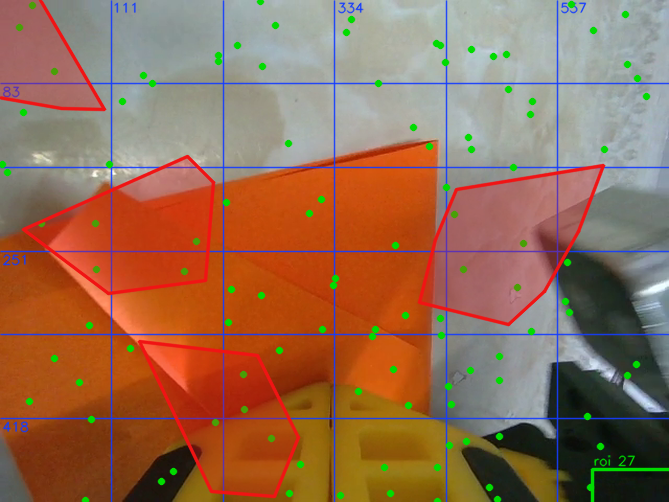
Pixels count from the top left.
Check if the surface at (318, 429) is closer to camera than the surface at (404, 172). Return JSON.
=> {"result": true}
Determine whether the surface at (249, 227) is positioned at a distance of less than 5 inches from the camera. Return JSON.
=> {"result": true}
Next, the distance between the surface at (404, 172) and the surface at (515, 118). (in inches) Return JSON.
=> {"result_in": 3.0}
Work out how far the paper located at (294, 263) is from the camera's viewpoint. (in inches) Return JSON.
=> {"result_in": 3.1}
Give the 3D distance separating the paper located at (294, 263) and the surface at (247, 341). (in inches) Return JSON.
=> {"result_in": 0.7}
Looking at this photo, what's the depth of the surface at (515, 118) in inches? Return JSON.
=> {"result_in": 5.8}
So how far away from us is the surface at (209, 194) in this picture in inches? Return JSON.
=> {"result_in": 2.6}
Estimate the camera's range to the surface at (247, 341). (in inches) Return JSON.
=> {"result_in": 2.9}
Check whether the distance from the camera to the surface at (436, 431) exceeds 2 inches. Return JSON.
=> {"result": true}
